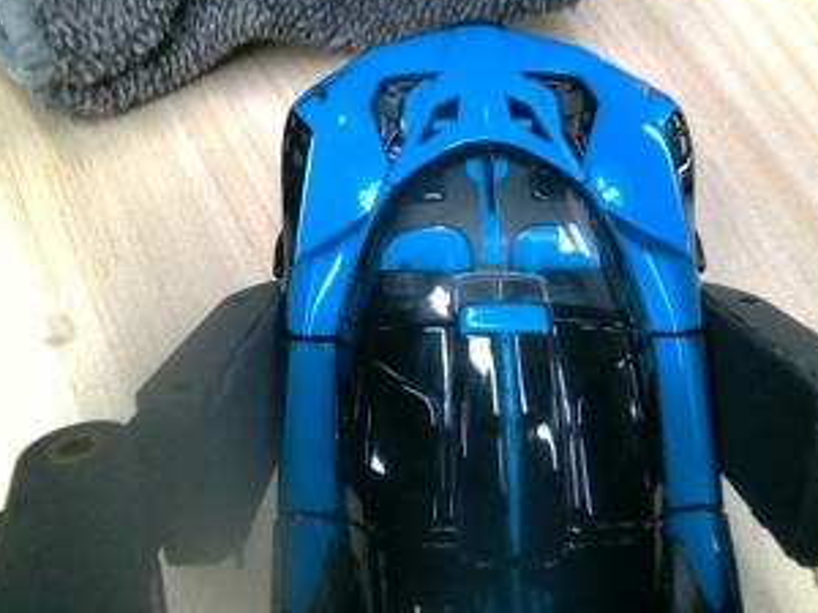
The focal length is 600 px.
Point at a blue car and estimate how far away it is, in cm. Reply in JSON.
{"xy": [500, 469], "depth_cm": 6.7}
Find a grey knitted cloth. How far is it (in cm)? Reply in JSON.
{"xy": [102, 31], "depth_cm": 11.3}
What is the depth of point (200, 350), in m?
0.071
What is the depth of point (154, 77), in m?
0.124
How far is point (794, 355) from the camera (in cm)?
6.8
